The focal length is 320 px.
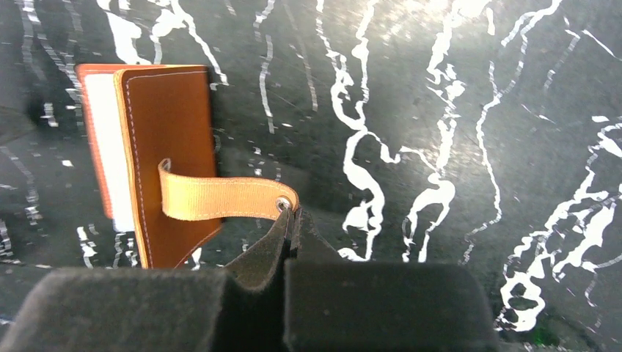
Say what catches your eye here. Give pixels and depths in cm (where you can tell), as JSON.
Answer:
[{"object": "tan strap", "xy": [220, 198], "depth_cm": 15.9}, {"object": "pale card", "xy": [109, 161]}]

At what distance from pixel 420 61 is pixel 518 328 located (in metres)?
0.18

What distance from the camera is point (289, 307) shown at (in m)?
0.04

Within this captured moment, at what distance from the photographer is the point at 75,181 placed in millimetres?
233

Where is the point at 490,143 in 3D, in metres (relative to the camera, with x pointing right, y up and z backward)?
(0.097, 0.020, -0.172)

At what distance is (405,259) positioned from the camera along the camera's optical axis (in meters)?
0.20

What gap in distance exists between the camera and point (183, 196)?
158mm

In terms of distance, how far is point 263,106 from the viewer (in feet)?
0.62

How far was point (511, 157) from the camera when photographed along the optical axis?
17.2 cm

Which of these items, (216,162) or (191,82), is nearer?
(191,82)

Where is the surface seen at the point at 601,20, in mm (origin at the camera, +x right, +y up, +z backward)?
(134, 73, -146)

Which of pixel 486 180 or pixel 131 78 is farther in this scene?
pixel 486 180

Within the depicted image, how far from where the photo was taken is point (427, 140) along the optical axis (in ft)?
0.58

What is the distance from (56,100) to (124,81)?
122 mm

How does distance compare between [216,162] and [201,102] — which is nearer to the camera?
[201,102]

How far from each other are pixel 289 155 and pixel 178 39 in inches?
3.68

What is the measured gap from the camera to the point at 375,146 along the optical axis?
0.603ft
